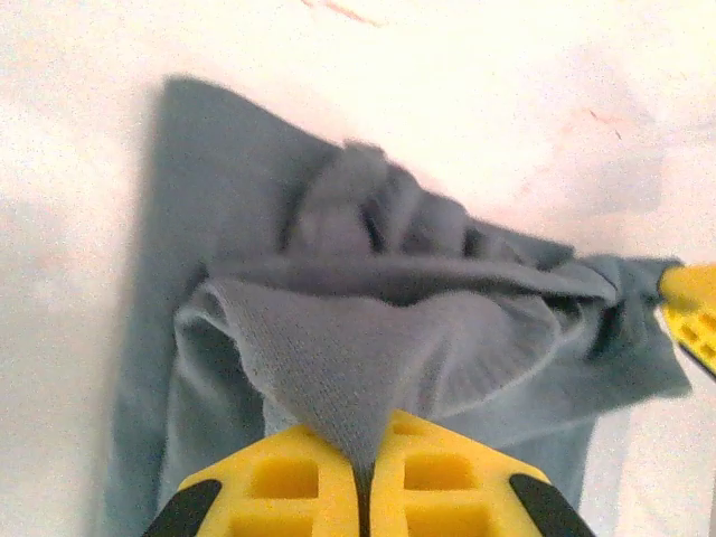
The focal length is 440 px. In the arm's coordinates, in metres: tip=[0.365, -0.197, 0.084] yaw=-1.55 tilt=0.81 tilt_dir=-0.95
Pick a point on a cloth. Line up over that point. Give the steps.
Cloth: pixel (327, 226)
Spot straight below the gripper: (251, 381)
Gap right in the image ≈ 0.031 m
Gap up in the image ≈ 0.047 m
Image right, in the arm's axes = (cos(yaw), sin(yaw)) = (cos(-1.55), sin(-1.55)) = (0.021, -1.000)
Image up, in the arm's axes = (-sin(yaw), cos(yaw)) = (1.000, 0.021)
Move = gap right × image right + gap up × image up = 0.031 × (0.021, -1.000) + 0.047 × (1.000, 0.021) = (0.048, -0.030) m
Target = tip + move = (0.365, -0.197) + (0.048, -0.030) = (0.413, -0.227) m
Length of the move = √(0.048² + (-0.030)²) = 0.057 m
Lined up already (within 0.02 m)? 0.057 ≥ 0.02, so no
